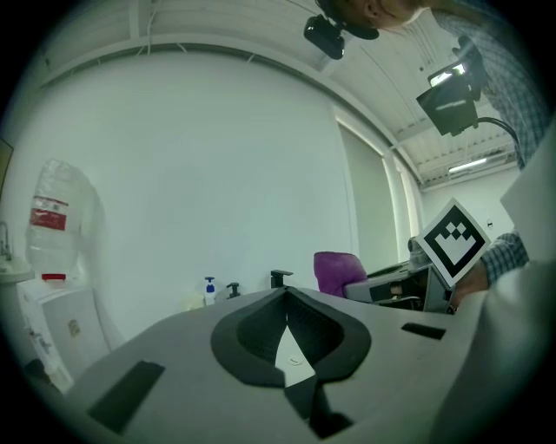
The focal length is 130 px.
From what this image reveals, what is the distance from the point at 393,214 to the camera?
1644 mm

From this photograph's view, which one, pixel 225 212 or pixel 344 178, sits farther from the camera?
pixel 344 178

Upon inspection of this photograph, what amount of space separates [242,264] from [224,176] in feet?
1.360

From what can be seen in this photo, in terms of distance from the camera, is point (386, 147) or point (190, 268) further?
point (386, 147)

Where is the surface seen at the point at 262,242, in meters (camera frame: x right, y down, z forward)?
(-0.078, 0.101, 0.610)

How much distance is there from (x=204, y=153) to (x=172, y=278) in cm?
58.5

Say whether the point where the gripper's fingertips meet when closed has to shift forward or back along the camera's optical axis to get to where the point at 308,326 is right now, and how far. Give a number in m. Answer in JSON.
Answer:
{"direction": "back", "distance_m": 0.037}

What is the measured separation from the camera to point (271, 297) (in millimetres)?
91

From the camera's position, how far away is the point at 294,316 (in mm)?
88

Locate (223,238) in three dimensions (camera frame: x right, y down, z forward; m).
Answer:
(-0.241, 0.074, 0.540)

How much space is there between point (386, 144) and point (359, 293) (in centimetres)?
254.5

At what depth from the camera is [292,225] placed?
688 mm

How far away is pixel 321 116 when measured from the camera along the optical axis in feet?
3.151

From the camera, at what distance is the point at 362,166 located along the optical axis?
4.501 feet

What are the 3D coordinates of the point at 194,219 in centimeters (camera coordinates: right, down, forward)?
(-36.0, -0.5, 49.8)

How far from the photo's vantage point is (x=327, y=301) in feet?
0.258

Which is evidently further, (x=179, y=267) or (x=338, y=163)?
(x=338, y=163)

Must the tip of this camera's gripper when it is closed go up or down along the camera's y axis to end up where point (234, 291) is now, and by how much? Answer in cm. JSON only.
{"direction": "down", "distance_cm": 24.9}

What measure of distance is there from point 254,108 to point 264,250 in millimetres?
878

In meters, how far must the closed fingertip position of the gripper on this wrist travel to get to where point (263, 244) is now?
0.511

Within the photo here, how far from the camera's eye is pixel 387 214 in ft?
5.010

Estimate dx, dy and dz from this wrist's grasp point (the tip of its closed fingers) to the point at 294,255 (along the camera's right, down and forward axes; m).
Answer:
(0.073, 0.128, 0.562)

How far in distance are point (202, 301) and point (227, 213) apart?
400 millimetres

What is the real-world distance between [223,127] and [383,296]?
0.874 m

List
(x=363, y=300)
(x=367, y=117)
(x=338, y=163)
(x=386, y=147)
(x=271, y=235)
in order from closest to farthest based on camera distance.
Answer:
(x=363, y=300)
(x=271, y=235)
(x=338, y=163)
(x=367, y=117)
(x=386, y=147)

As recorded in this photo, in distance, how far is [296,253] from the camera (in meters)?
0.677

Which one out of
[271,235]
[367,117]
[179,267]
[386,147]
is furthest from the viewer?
[386,147]
